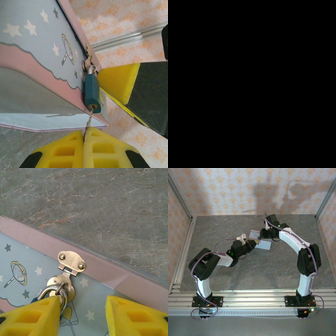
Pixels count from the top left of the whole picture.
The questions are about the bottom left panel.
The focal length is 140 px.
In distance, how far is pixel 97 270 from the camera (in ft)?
0.304

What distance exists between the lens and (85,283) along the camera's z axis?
9.7 centimetres

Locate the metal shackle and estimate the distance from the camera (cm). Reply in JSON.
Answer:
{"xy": [47, 289], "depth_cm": 9.7}

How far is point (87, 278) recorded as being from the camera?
3.81 inches

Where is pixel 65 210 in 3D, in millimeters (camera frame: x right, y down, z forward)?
(-35, -76, 246)

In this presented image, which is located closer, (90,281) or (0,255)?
(90,281)

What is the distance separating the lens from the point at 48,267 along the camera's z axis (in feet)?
0.346

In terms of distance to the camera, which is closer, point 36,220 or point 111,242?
point 111,242

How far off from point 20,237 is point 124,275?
8.7 cm

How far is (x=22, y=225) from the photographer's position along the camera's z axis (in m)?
0.113

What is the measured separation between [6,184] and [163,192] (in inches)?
11.96

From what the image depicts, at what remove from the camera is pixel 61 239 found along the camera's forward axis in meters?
0.102

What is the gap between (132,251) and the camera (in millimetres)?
210

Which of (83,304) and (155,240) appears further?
(155,240)

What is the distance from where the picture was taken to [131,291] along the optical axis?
86 mm

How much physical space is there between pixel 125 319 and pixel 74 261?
5.0cm

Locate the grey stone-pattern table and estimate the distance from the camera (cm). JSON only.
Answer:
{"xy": [117, 203], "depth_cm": 22.2}

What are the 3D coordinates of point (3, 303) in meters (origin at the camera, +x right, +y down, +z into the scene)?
(-0.069, 0.044, 0.116)

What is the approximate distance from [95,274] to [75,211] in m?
0.173

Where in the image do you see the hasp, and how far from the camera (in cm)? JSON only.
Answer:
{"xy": [71, 261], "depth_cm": 9.8}
